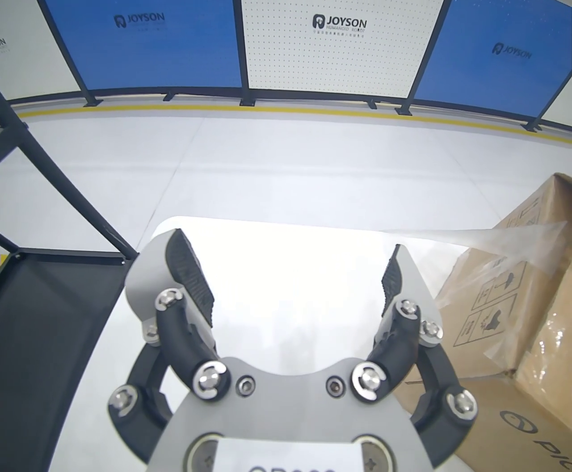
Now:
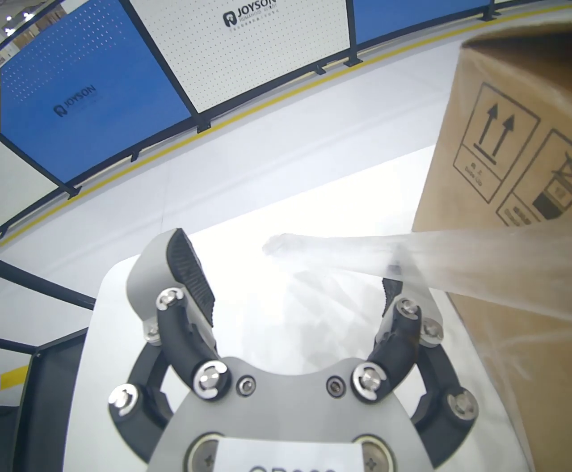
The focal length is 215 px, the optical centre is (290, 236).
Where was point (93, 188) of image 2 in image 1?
[114, 107]
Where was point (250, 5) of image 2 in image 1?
[342, 19]
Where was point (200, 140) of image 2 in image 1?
[238, 113]
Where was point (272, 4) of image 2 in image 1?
[361, 28]
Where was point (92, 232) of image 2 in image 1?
[96, 151]
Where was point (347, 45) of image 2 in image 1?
[405, 95]
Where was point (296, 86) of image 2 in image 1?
[346, 108]
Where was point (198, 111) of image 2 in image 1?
[250, 86]
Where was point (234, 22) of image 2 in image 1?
[321, 26]
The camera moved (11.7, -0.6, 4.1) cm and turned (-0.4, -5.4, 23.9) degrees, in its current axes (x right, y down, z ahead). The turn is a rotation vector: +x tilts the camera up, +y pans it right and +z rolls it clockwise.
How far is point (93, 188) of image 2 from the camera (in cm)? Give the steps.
Match in image 1: (114, 107)
Lens distortion: too large to triangulate
Estimated depth ≈ 191.8 cm
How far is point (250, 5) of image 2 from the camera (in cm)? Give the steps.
Match in image 1: (342, 19)
Lens distortion: too large to triangulate
Estimated depth ≈ 141.7 cm
